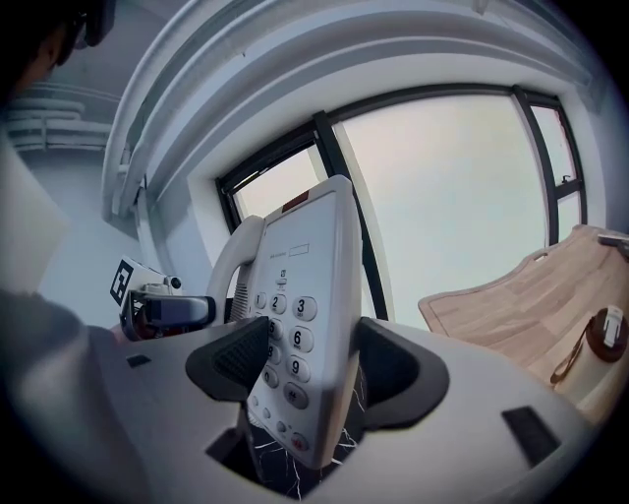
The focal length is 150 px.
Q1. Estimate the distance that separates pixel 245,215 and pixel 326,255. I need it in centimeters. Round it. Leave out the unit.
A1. 122

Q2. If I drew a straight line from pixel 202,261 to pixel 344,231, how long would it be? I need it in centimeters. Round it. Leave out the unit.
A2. 115

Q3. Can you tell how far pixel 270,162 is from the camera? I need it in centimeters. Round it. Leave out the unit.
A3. 89

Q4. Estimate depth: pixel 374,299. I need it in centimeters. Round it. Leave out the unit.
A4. 85

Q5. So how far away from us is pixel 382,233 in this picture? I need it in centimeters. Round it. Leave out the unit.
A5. 86

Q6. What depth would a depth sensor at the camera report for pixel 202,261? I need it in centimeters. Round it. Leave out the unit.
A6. 90

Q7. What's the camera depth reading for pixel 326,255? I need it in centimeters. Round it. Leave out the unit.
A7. 9

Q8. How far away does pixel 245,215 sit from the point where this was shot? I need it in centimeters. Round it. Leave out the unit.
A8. 113

